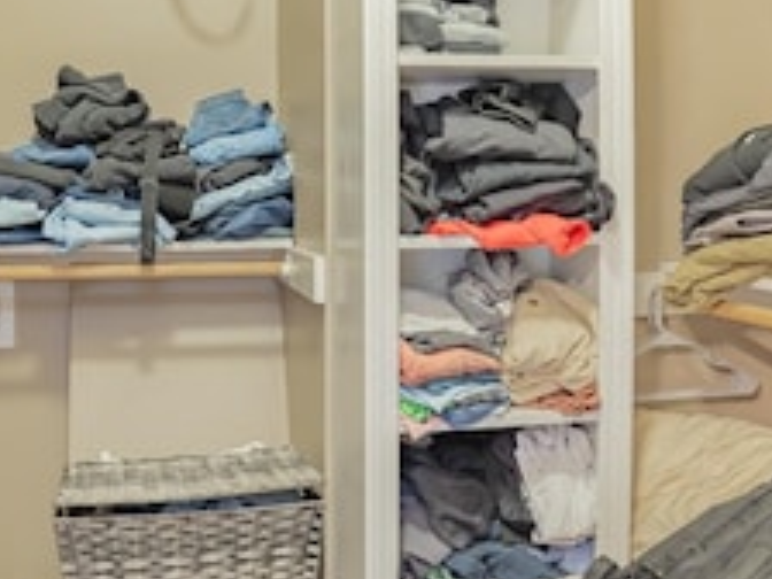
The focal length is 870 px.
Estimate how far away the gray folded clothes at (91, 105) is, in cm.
188.7
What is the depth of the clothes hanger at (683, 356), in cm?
171.6
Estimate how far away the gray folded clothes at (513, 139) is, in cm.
137.4
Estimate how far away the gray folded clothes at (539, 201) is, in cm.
136.8
